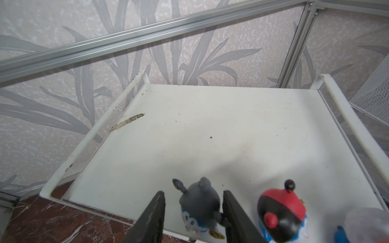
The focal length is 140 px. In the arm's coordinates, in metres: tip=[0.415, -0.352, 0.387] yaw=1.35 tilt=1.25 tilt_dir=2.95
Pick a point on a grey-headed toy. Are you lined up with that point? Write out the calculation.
Grey-headed toy: pixel (200, 204)
Spot straight below the gripper: (192, 199)
Offset right in the picture ≈ 0.006 m
Offset up in the picture ≈ -0.004 m
Picture right, in the arm's axes = (cos(yaw), sin(yaw)) = (cos(1.35), sin(1.35)) = (0.219, 0.976)
Picture up, in the arm's axes = (-sin(yaw), cos(yaw)) = (-0.976, 0.219)
Move = offset right * picture right + offset up * picture up = 0.006 * (0.219, 0.976) + (-0.004) * (-0.976, 0.219) = (0.005, 0.005) m
New position = tip + move = (0.415, -0.352) + (0.005, 0.005) = (0.420, -0.347) m
Length of the move = sqrt(0.005^2 + 0.005^2) = 0.007 m
Lined up (within 0.02 m)? 0.007 < 0.02, so yes
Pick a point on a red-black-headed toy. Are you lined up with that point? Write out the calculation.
Red-black-headed toy: pixel (281, 210)
Spot straight below the gripper: (192, 199)
Offset right in the picture ≈ 0.053 m
Offset up in the picture ≈ -0.009 m
Picture right, in the arm's axes = (cos(yaw), sin(yaw)) = (cos(1.35), sin(1.35)) = (0.219, 0.976)
Picture up, in the arm's axes = (-sin(yaw), cos(yaw)) = (-0.976, 0.219)
Move = offset right * picture right + offset up * picture up = 0.053 * (0.219, 0.976) + (-0.009) * (-0.976, 0.219) = (0.020, 0.050) m
New position = tip + move = (0.415, -0.352) + (0.020, 0.050) = (0.435, -0.302) m
Length of the move = sqrt(0.020^2 + 0.050^2) = 0.054 m
Lined up (within 0.02 m)? 0.054 >= 0.02, so no
